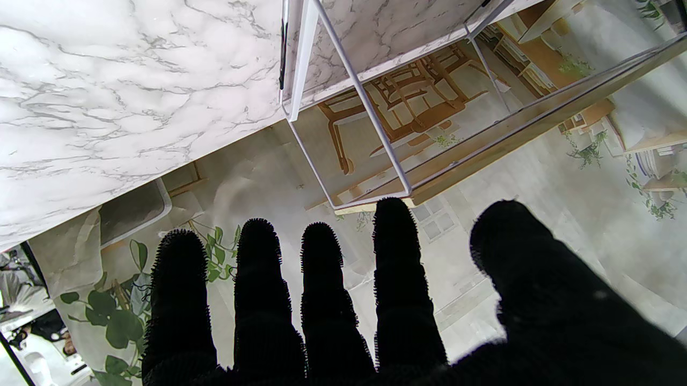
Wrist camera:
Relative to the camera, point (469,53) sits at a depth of 93.6 cm.
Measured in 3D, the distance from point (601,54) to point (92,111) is 145.0 cm.
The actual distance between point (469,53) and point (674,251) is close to 86.5 cm.
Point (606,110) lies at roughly 91.1 cm from the camera.
